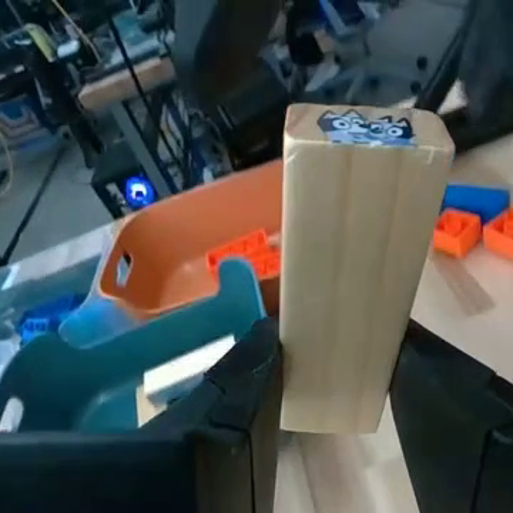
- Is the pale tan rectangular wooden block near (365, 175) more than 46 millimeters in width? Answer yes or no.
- No.
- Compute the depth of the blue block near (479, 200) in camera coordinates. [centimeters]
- The camera is 40.1 centimeters from the blue block near (479, 200).
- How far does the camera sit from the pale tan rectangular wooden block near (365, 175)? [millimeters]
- I'd say 66 millimeters.
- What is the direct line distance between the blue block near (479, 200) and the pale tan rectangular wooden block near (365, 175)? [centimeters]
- Close to 37.2 centimeters.
